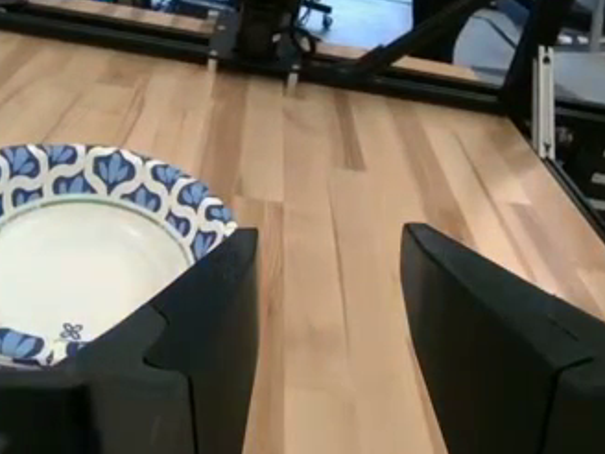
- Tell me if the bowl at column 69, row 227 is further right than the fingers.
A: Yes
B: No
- B: No
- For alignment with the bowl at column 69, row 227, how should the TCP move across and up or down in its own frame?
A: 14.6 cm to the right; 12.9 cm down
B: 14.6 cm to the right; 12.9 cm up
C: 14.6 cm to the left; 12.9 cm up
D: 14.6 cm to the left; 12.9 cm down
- D: 14.6 cm to the left; 12.9 cm down
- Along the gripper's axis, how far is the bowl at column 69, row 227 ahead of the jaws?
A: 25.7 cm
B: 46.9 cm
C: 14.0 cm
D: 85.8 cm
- A: 25.7 cm
